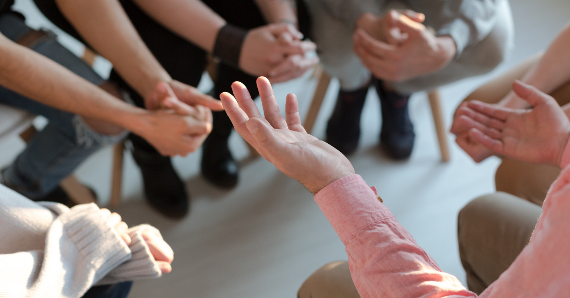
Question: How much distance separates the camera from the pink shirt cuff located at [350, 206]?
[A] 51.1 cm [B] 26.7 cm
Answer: A

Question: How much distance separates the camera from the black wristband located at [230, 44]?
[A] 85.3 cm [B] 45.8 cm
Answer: A

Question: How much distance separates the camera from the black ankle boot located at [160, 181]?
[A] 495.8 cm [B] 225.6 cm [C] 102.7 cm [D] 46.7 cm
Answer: C

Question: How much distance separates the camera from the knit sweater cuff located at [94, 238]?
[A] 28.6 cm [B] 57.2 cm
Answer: B

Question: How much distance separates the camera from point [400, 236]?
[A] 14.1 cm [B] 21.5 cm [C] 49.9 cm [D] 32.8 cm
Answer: C

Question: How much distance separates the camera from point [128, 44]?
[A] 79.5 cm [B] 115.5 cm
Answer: A

